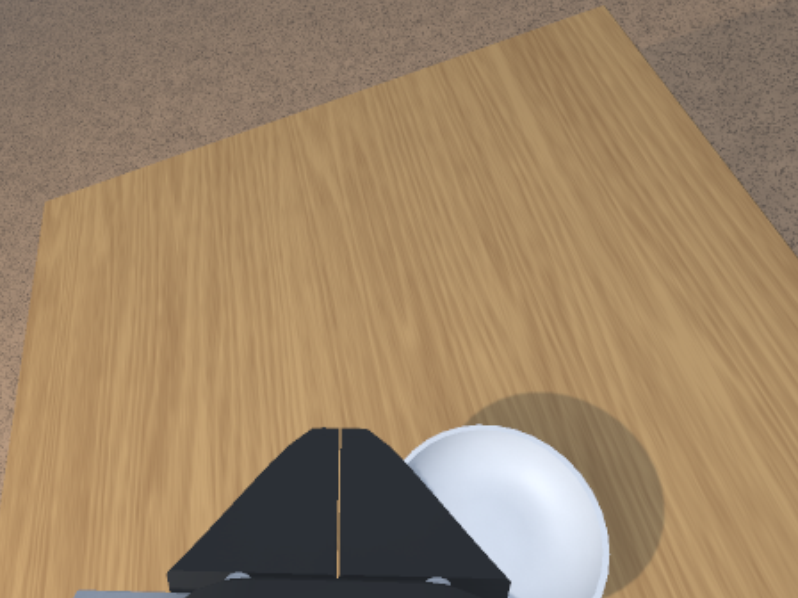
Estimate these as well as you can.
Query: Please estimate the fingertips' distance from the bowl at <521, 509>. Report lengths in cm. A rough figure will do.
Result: 20cm
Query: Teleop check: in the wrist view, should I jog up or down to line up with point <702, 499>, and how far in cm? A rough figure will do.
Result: 12cm down
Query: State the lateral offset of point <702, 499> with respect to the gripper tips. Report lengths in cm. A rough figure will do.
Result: 19cm right
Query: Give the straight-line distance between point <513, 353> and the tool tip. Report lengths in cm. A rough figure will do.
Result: 23cm
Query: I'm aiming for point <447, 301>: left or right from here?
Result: Right
